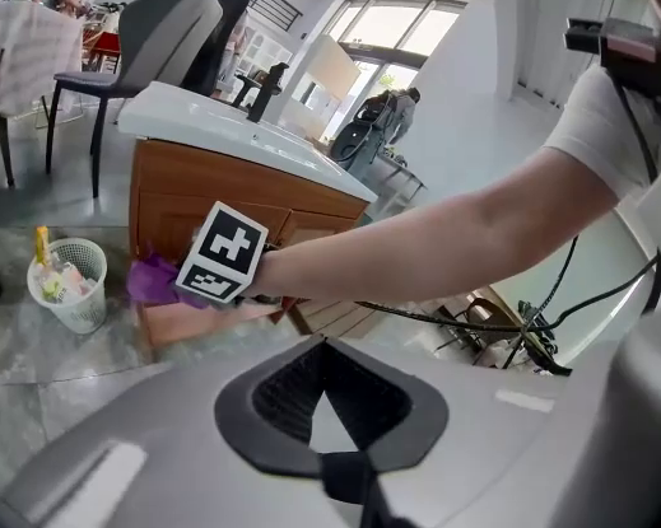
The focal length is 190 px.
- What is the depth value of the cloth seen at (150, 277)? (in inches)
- Looks like 9.0 in.
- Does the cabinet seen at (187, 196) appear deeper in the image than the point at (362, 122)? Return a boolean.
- false
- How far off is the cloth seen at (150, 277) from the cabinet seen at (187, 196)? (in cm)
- It's about 13.9 cm.
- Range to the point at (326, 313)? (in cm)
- Somewhere near 116.1 cm.
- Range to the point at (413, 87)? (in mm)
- Looks like 2126 mm.
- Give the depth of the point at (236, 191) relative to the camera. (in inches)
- Around 11.5 in.
